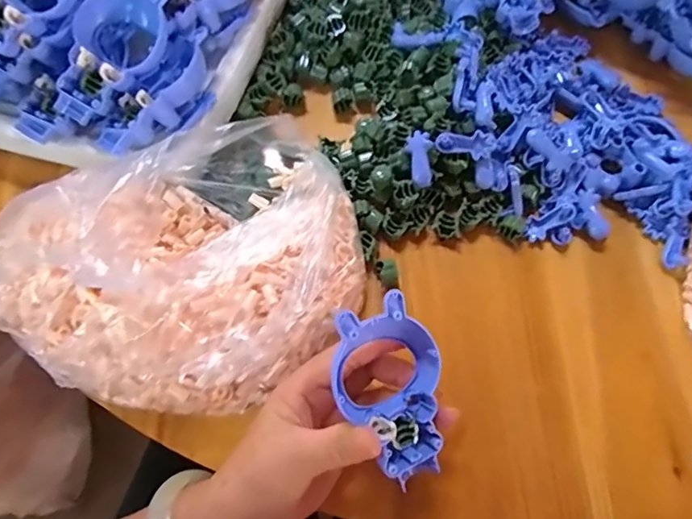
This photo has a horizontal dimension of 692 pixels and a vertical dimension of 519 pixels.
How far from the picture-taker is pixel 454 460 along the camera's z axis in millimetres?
313

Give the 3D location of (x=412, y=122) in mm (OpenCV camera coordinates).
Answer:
(50, -102, 370)

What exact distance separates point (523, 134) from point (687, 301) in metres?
0.165

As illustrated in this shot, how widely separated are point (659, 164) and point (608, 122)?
4.8 centimetres

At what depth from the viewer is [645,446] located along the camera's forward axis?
31.5cm

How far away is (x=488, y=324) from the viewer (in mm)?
345

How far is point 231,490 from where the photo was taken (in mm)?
271

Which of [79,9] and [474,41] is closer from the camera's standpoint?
[79,9]

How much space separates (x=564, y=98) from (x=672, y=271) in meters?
0.159

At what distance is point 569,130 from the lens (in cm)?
38.3

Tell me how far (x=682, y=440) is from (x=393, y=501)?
19.2 cm

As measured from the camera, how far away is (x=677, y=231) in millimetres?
354

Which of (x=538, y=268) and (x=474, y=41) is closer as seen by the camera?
(x=538, y=268)

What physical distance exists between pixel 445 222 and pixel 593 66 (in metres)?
0.197

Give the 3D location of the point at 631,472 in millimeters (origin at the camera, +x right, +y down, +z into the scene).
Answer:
(182, 135, 309)

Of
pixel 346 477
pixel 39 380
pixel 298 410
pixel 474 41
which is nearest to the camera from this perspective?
pixel 298 410

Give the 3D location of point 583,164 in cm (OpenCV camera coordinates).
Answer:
(17.8, -7.1, 36.7)

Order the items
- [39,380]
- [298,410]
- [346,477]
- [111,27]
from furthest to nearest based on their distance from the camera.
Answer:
[39,380], [111,27], [346,477], [298,410]

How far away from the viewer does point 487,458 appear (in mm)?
312

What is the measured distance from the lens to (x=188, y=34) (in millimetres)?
363

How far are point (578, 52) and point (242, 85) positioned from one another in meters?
0.282

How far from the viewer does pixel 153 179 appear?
343mm

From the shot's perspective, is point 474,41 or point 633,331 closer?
point 633,331
